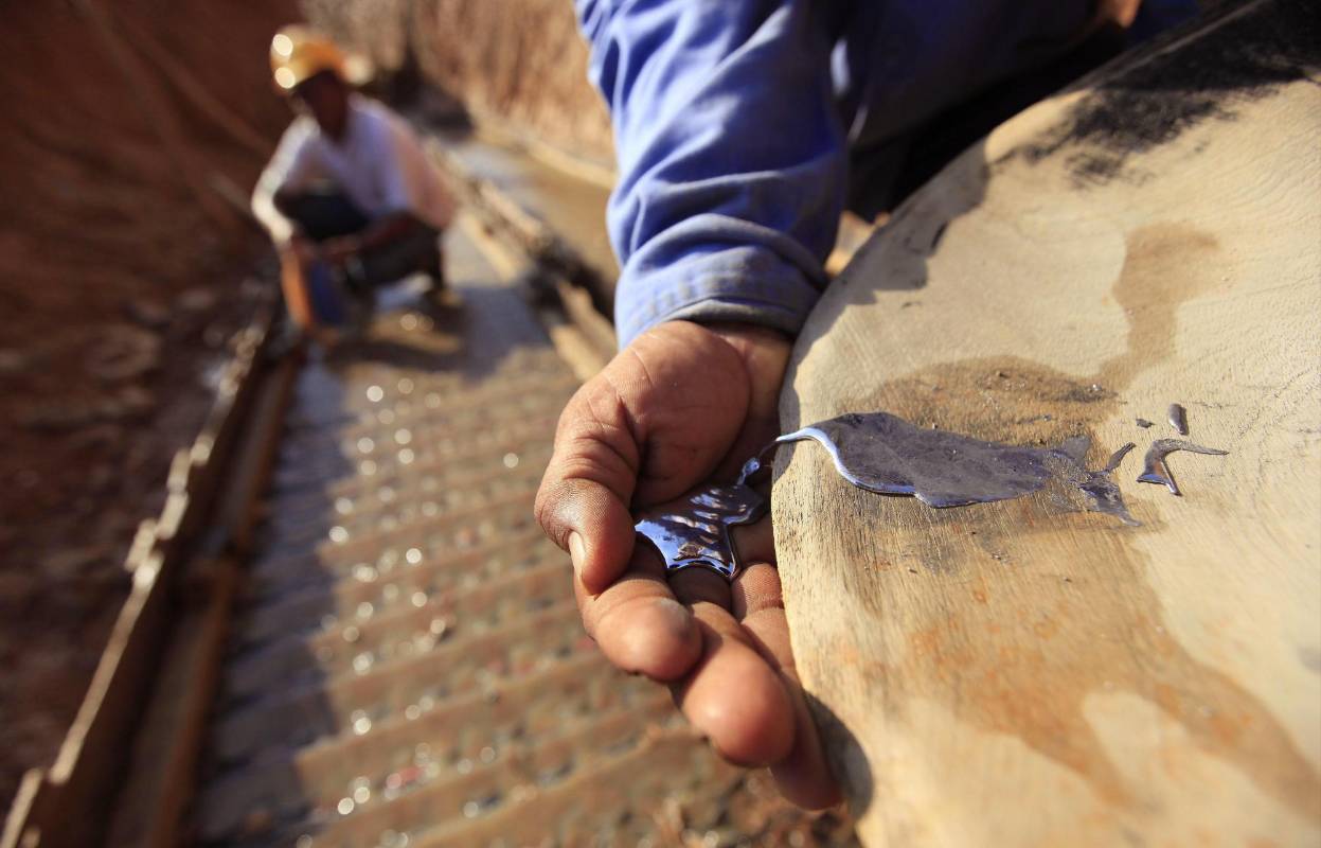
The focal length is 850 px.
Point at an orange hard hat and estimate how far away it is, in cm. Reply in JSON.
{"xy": [309, 58], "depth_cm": 240.4}
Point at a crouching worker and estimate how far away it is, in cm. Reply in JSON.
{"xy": [345, 193], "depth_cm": 263.4}
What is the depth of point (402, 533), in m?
1.611
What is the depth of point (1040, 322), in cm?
89.4
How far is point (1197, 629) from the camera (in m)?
0.663
